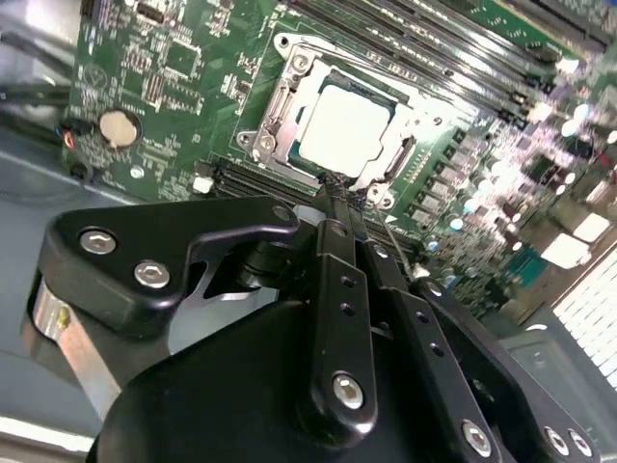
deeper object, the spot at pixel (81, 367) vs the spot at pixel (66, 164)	The spot at pixel (66, 164)
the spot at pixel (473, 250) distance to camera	0.256 m
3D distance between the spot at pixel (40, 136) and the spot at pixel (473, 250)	0.287 m
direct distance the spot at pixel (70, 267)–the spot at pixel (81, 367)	0.019 m
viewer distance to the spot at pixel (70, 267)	0.066 m
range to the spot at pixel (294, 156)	0.220 m
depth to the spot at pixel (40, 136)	0.233 m
